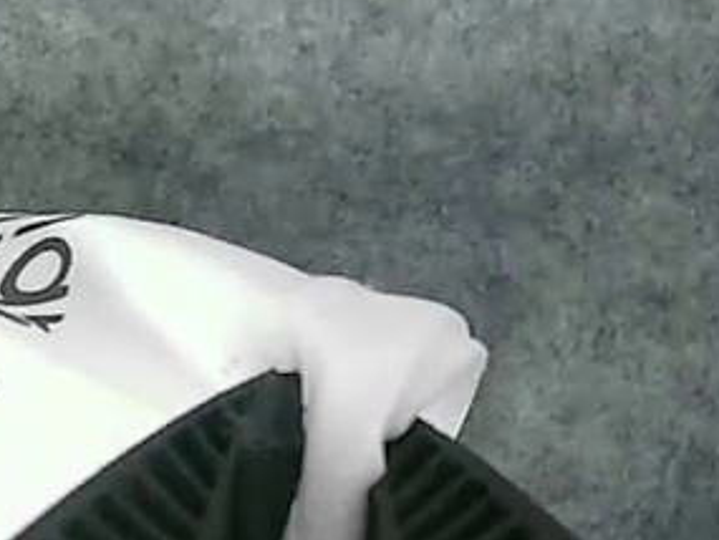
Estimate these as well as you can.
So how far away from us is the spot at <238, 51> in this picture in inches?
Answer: Approx. 9.7 in.
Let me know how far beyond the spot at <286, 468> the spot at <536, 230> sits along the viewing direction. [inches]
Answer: Approx. 5.2 in.
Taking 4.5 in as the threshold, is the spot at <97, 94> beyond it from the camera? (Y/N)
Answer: Y.
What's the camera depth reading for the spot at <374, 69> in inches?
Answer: Approx. 9.9 in.
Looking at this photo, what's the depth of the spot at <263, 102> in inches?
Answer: Approx. 9.8 in.
